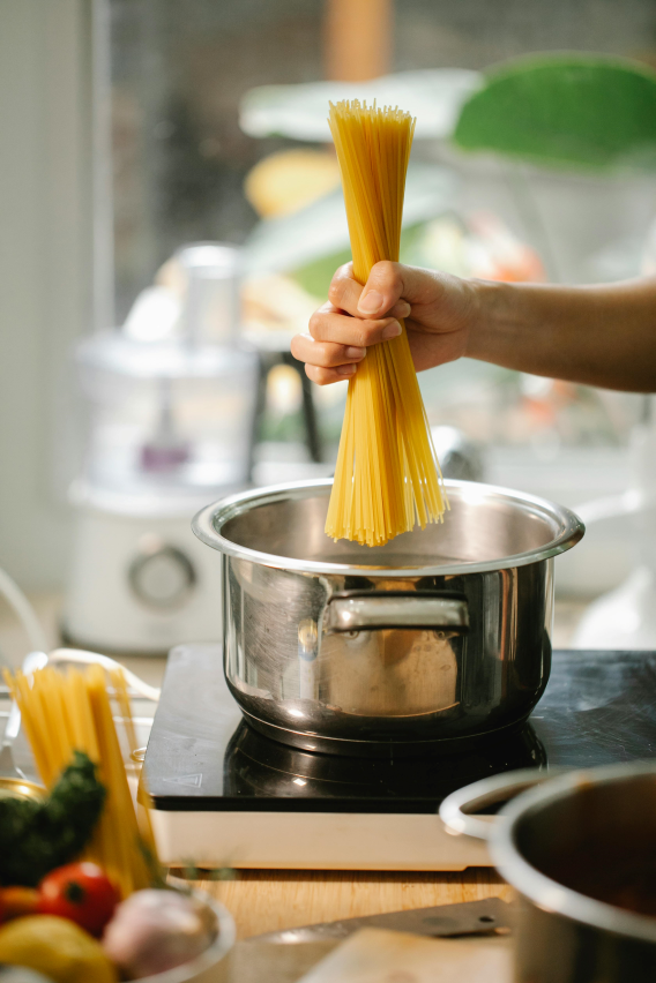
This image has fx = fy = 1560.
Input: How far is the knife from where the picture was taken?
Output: 750 mm.
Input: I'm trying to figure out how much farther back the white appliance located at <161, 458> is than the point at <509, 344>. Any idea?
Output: 554 mm.
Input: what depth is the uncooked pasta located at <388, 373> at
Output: 946 mm.
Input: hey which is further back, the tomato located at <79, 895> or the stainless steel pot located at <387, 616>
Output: The stainless steel pot.
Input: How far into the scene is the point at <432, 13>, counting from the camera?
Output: 1826 mm.
